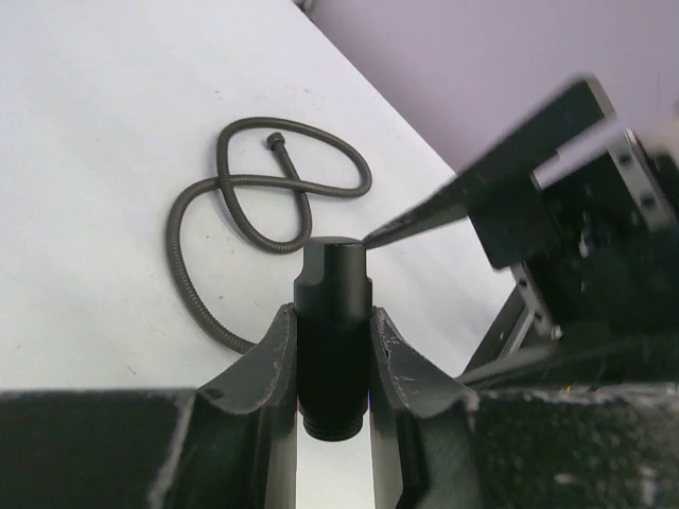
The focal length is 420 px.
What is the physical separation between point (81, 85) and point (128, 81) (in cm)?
5.5

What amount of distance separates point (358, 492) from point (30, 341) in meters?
0.298

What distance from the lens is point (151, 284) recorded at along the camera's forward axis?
1.238ft

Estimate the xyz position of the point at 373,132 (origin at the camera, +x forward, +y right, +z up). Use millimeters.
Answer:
(706, 52, 214)

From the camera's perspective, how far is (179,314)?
0.377 metres

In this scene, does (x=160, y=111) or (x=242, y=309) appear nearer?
(x=242, y=309)

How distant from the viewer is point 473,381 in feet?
0.646

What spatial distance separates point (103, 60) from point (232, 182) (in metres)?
0.217

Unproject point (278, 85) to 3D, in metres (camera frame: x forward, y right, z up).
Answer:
(0.640, -0.100, 0.268)

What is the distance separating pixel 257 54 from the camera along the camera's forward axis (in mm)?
655

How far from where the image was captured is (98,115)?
44.2cm

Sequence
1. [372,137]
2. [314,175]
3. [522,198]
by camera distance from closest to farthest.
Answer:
[522,198], [314,175], [372,137]

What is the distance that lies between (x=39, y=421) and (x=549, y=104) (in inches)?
8.04

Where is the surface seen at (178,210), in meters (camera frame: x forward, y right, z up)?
(0.420, -0.167, 0.048)

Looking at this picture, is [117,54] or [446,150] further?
[446,150]

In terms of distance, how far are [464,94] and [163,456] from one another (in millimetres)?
833

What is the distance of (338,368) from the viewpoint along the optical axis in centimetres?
12.5

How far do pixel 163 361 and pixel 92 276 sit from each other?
96 mm

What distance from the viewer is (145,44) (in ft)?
1.763

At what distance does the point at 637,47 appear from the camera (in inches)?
23.51

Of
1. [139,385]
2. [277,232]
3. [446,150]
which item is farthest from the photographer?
[446,150]

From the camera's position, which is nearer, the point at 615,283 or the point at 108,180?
the point at 615,283

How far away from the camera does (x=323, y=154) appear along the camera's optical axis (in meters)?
0.604
